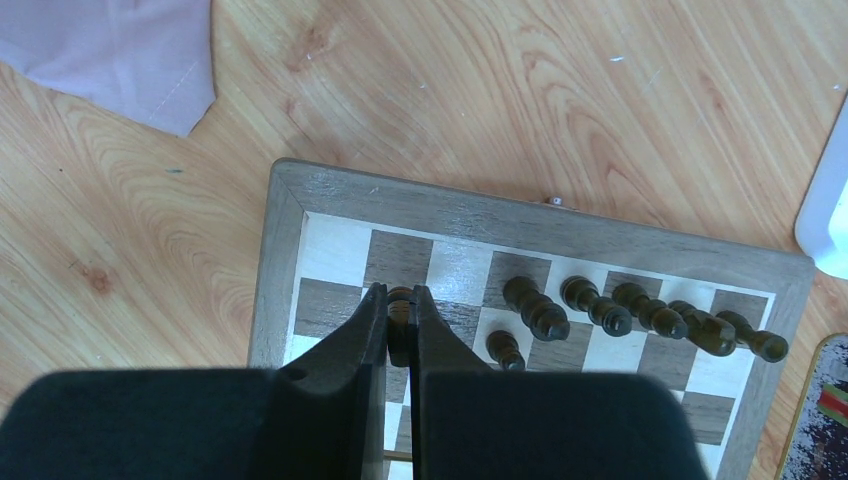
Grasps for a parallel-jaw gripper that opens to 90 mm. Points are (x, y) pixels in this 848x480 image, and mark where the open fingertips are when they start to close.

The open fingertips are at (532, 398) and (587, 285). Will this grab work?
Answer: No

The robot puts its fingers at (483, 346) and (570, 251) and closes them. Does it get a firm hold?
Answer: Yes

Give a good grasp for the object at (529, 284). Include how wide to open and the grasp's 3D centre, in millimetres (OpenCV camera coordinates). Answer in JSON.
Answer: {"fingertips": [[496, 341], [564, 264]], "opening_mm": 48, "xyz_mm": [51, 31, 199]}

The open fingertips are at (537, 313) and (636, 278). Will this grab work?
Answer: No

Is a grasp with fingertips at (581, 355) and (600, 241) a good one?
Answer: Yes

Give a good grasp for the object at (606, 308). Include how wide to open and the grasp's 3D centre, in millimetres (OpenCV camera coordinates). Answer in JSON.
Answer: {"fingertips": [[563, 313], [613, 287]], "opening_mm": 27, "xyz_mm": [80, 30, 205]}

